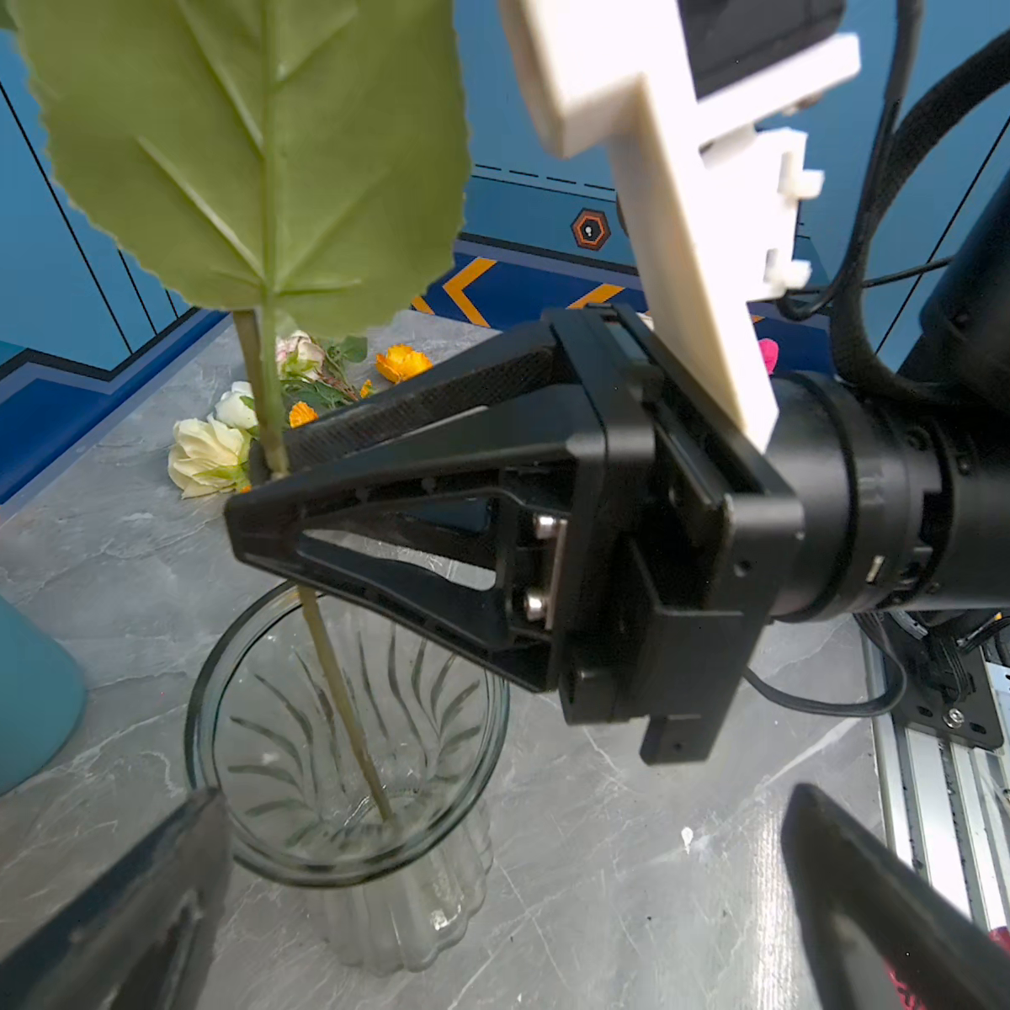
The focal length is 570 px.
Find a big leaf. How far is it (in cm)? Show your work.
Location: (257, 131)
Edges: (55, 170), (468, 170)
Size in the image = 468 - 55 = 413 px
True size: about 7.3 cm
Depth = focal length * true size / size in the image = 570 * 7.3 / 413 = 10.1 cm
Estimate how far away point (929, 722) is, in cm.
40.3
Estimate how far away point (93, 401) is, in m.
0.581
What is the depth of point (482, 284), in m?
0.750
